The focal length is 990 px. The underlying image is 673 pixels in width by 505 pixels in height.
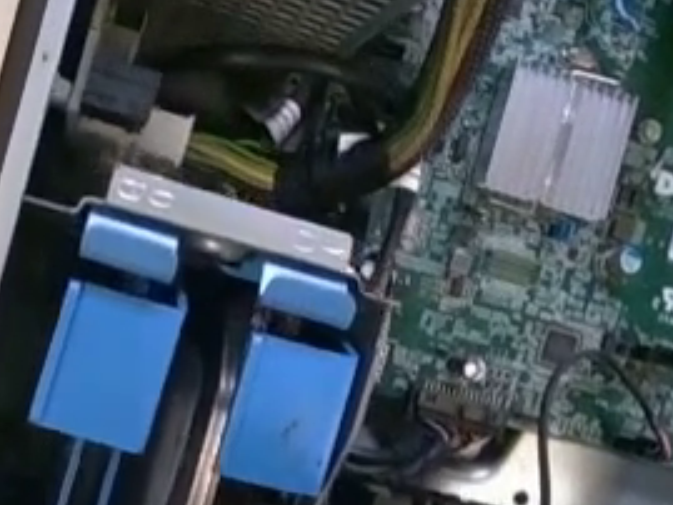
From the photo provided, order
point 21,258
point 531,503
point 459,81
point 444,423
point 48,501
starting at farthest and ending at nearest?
point 531,503
point 444,423
point 459,81
point 48,501
point 21,258

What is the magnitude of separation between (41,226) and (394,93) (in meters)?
0.112

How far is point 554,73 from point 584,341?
9.0 centimetres

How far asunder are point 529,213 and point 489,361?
5.0cm

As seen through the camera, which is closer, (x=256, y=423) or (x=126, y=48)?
(x=256, y=423)

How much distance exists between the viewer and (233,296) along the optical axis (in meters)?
0.190

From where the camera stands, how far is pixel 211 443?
0.179 m

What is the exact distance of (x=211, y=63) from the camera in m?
0.232

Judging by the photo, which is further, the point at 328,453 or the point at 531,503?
the point at 531,503

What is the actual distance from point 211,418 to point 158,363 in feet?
0.060

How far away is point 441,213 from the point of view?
33.1 cm

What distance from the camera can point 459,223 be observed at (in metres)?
0.332

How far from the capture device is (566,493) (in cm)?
35.5

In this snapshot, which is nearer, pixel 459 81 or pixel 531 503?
pixel 459 81

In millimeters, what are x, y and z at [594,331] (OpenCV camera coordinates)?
(87, 27, 346)

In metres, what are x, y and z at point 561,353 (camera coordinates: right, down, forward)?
(0.075, 0.035, 0.342)

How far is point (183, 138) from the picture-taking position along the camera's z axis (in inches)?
8.89

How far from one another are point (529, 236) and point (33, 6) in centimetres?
22.0

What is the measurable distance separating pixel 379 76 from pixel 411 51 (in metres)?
0.082

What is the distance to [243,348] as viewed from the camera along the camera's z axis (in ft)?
0.585

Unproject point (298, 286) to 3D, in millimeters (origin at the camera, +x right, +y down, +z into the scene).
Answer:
(-7, 6, 171)

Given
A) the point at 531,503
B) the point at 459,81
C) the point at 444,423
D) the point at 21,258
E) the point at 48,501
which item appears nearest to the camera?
the point at 21,258

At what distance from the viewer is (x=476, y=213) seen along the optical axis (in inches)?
13.07
